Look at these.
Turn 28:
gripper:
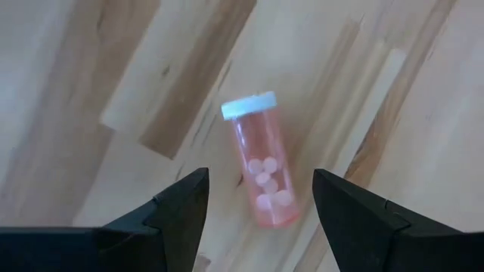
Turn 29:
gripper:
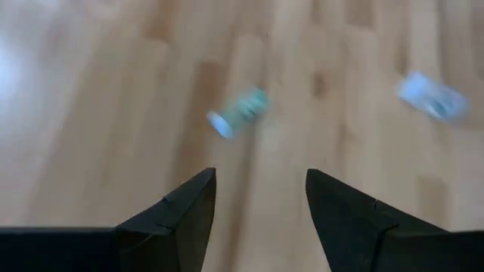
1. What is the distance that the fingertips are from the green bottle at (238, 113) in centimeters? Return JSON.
{"result_cm": 16.8}
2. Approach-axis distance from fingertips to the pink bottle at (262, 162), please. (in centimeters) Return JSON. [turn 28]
{"result_cm": 2.3}
